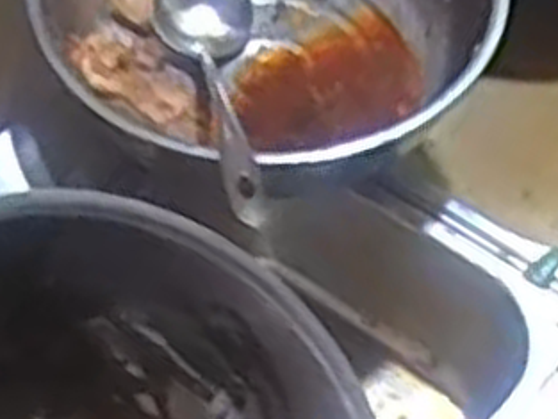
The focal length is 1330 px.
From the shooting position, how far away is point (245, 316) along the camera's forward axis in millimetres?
542

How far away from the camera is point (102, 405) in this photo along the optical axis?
0.559 metres

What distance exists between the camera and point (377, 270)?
0.799 metres

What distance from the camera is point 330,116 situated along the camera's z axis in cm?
78.6

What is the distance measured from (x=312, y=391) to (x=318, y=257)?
26.6cm

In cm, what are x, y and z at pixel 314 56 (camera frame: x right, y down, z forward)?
(2.1, -9.2, 80.7)

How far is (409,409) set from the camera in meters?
0.772

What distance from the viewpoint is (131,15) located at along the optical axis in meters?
0.813

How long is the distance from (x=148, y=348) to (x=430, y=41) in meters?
0.314

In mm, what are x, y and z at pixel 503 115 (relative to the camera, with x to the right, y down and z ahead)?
(149, -62, 888)

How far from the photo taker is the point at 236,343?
55.5 centimetres

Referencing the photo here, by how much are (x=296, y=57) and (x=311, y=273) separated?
13.1cm

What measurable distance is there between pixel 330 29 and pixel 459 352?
0.211 metres

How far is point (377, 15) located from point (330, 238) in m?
0.140

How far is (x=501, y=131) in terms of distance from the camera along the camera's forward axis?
2.898 feet

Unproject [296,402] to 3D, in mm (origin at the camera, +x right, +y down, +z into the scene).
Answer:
(8, 82, 560)

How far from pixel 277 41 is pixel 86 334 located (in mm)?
308

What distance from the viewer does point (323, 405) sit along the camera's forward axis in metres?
0.554
